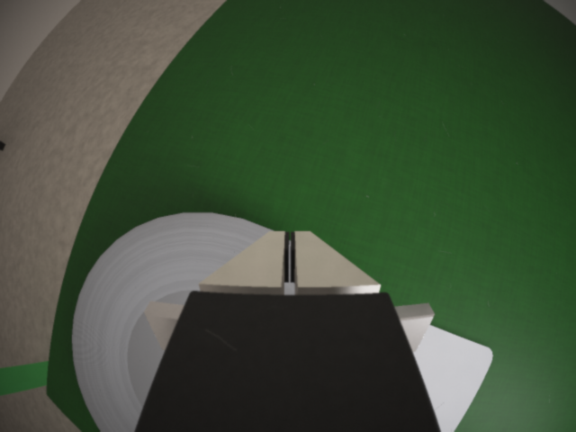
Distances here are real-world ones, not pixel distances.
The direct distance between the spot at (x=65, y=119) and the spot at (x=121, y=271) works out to 1960 mm.
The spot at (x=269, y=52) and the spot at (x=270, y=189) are 161 mm apart.
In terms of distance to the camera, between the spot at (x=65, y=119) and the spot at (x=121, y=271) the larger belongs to the spot at (x=65, y=119).
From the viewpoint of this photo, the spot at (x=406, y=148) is 202 mm away.
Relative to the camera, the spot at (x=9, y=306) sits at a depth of 980 mm.
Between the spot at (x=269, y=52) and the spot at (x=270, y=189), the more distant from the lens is the spot at (x=269, y=52).
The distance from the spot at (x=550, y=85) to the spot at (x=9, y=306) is 2585 mm.
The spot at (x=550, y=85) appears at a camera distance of 209 mm.
